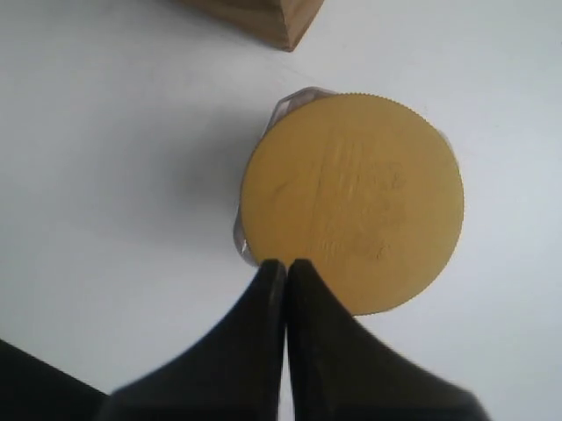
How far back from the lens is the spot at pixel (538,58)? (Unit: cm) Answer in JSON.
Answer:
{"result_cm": 32.8}
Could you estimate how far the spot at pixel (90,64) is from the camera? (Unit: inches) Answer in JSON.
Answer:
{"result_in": 13.6}
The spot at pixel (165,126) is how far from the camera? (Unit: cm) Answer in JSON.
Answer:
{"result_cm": 34.5}
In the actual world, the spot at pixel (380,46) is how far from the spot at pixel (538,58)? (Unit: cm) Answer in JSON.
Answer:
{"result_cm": 11.8}
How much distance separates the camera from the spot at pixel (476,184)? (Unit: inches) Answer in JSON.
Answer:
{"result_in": 13.2}
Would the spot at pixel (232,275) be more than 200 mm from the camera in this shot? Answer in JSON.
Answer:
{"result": true}
